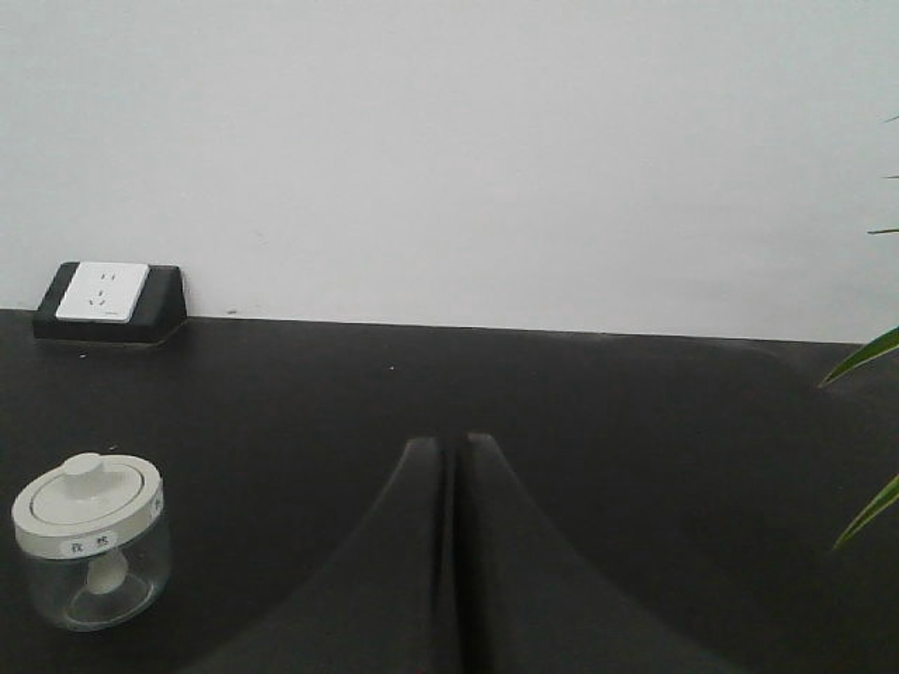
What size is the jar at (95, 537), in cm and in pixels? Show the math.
Physical size ≈ 10.4 cm
Edge pixels: (77, 456), (116, 625)
Size in the image = √((116 - 77)² + (625 - 456)²) = 173 px
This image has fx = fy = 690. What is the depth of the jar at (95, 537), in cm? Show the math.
Depth = focal length · physical size / size in the image = 690 · 10.4 / 173 = 41.5 cm
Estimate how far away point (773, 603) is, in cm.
45.9
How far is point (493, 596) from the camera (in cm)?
7.4
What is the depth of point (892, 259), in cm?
84.4
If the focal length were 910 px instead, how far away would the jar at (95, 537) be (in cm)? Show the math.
Depth = focal length · physical size / size in the image = 910 · 10.4 / 173 = 54.7 cm
